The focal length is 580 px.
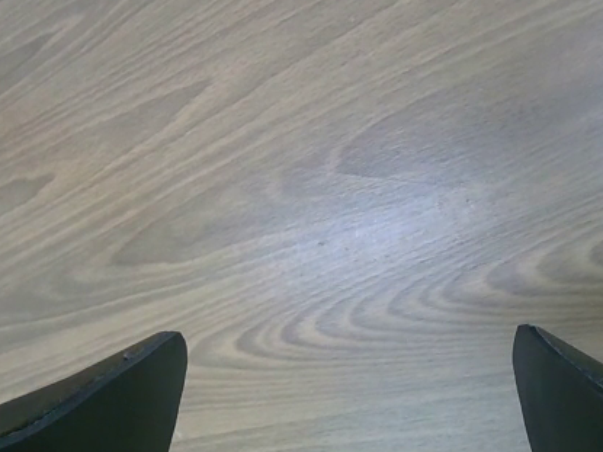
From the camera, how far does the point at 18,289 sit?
1.300 feet

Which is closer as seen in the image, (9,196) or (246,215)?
(246,215)

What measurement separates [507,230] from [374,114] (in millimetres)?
78

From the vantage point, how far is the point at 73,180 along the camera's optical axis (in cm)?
36.4

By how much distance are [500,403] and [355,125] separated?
0.445 feet

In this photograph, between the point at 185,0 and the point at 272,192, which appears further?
the point at 185,0

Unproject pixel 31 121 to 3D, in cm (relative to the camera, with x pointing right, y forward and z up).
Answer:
(-16.8, 38.5, 6.5)

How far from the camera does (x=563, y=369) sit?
106 millimetres

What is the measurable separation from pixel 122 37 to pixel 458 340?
0.247 meters

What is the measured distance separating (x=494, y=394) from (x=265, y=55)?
18.9 centimetres

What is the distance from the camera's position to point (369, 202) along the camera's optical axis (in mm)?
257

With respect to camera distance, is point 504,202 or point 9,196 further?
point 9,196

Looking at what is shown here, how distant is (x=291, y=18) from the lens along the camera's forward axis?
27.8 cm

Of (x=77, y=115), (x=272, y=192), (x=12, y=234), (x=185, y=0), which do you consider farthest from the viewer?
(x=12, y=234)

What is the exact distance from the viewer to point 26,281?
1.284 feet

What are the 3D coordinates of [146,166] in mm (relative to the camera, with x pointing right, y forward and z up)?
(-85, 331, 32)

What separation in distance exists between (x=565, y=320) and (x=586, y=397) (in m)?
0.130

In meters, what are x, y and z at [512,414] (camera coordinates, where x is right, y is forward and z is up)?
(0.086, 0.222, -0.077)

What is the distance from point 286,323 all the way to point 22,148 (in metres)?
0.223

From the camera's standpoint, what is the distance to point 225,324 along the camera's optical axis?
302 mm

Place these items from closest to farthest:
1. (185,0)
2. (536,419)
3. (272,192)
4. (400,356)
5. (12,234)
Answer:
(536,419), (400,356), (272,192), (185,0), (12,234)

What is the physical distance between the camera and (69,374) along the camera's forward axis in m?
0.371

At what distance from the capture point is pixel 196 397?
31.4 centimetres
